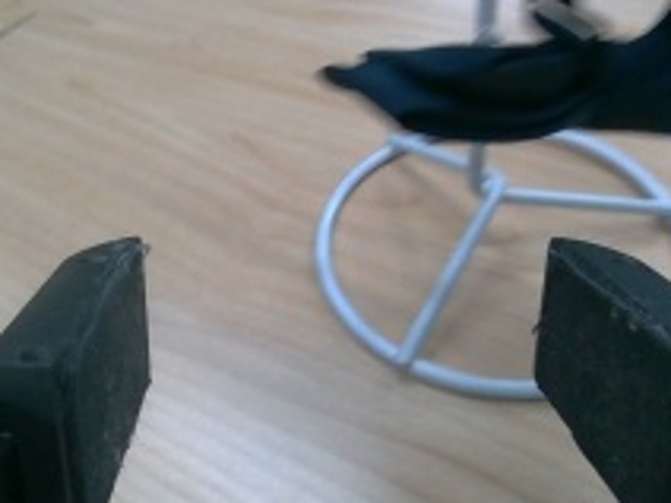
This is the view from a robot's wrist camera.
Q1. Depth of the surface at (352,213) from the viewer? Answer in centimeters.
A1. 28.3 centimeters.

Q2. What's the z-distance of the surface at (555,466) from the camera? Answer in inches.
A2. The surface at (555,466) sits about 8.1 inches away.

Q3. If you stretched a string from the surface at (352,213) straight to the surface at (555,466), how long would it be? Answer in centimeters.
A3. ~12.5 centimeters

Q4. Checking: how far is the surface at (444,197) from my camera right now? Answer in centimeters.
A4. That's 28.4 centimeters.

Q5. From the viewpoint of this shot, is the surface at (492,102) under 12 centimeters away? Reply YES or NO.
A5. NO

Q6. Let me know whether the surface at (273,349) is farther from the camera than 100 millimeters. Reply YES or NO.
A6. YES

